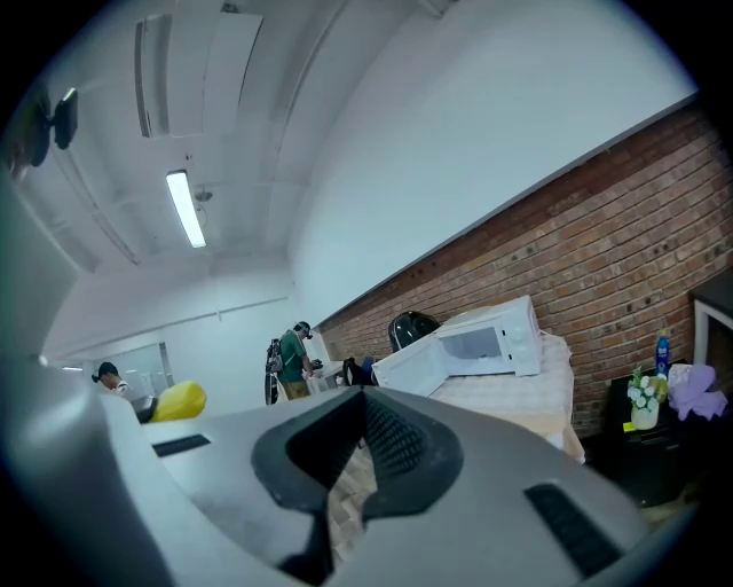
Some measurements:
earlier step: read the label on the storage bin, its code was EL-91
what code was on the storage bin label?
it was EL-91
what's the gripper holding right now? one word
nothing
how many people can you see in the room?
two people
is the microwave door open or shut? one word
open
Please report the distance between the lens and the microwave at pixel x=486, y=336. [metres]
~0.77 metres.
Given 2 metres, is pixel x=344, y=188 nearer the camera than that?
Yes.
